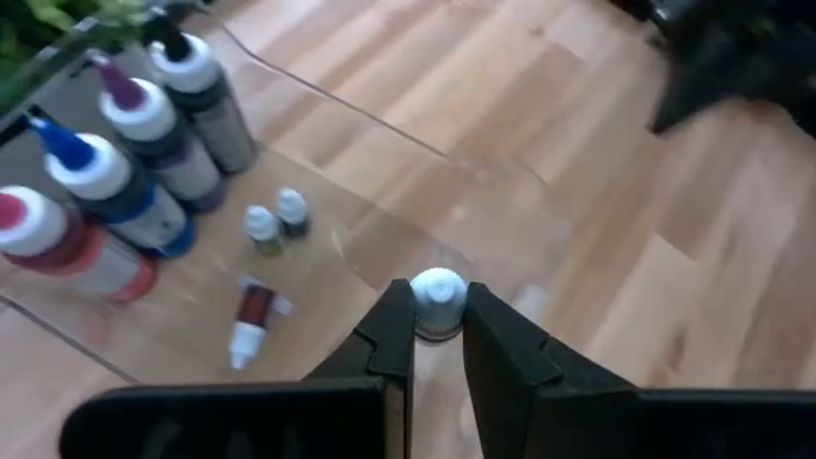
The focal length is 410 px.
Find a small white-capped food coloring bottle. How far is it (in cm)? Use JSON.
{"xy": [439, 304], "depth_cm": 9.5}
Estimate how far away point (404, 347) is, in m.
0.070
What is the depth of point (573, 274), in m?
0.297
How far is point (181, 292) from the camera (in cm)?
26.3
